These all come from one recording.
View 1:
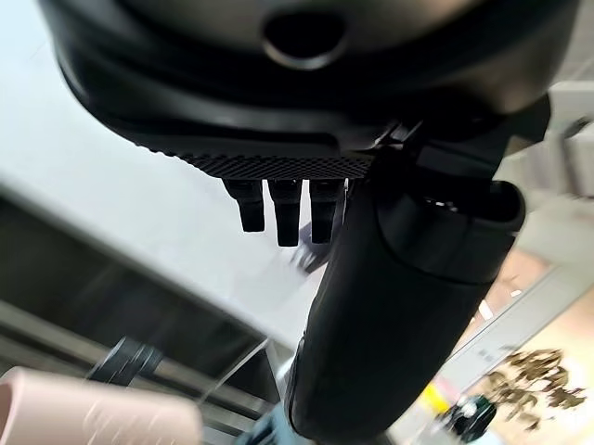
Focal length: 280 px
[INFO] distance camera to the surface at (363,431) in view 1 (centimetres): 10
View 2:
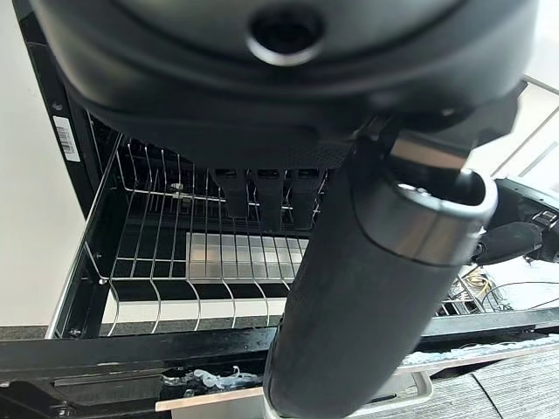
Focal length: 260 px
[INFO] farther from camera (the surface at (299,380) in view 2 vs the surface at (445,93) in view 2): surface at (299,380) in view 2
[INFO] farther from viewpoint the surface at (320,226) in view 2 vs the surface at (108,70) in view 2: surface at (320,226) in view 2
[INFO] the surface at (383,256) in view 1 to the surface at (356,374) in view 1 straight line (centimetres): 4
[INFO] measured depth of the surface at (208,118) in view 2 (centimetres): 6
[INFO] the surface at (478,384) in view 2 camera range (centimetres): 86
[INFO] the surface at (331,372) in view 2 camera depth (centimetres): 9
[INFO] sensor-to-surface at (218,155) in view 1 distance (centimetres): 7
